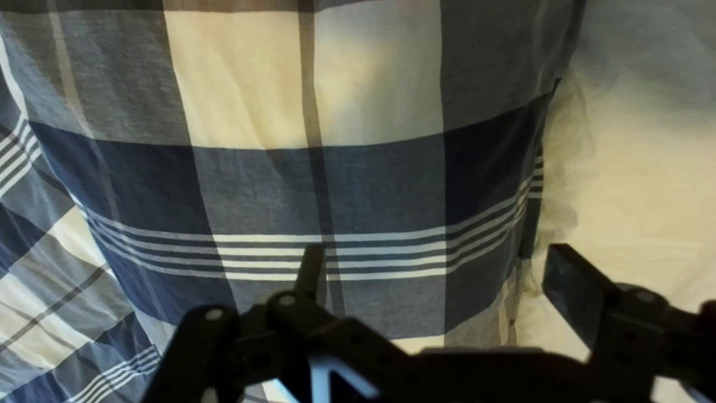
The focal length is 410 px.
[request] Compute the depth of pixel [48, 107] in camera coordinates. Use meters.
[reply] 0.268 meters
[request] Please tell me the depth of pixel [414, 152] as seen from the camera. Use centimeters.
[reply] 24.0 centimeters
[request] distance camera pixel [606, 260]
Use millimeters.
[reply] 325 millimeters
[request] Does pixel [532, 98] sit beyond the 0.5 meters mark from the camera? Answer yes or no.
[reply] no
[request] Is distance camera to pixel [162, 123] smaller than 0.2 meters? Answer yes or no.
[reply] no
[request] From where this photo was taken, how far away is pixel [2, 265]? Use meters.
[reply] 0.567 meters
